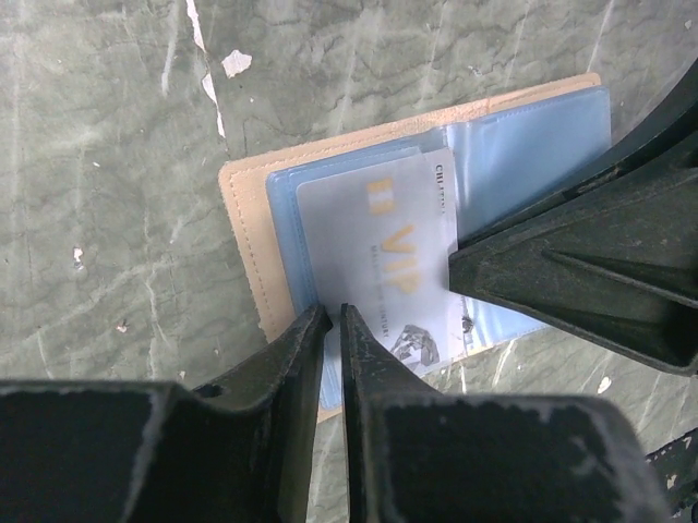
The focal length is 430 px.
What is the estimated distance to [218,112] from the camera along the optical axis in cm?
12.8

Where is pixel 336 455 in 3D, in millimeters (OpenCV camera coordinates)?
(-5, 81, 179)

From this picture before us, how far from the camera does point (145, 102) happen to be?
0.12 meters

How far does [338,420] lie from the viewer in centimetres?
17.5

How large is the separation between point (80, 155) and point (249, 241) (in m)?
0.05

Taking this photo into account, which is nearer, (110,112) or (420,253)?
(110,112)

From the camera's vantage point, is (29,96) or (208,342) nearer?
(29,96)

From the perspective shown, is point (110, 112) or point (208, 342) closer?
point (110, 112)

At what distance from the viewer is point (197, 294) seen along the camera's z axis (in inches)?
5.52

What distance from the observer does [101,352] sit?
13.3 centimetres

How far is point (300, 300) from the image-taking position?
15.2 centimetres

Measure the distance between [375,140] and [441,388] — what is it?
0.370ft

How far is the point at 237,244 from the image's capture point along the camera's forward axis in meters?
0.14

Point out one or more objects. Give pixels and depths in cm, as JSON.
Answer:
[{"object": "silvery credit card", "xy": [382, 251], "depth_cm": 15.1}, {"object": "card holder", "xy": [245, 234], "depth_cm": 14.1}]

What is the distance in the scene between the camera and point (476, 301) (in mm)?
177

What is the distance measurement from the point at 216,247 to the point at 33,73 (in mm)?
66

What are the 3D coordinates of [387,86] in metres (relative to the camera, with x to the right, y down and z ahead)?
(0.014, -0.061, 0.145)

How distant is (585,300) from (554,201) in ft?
0.12
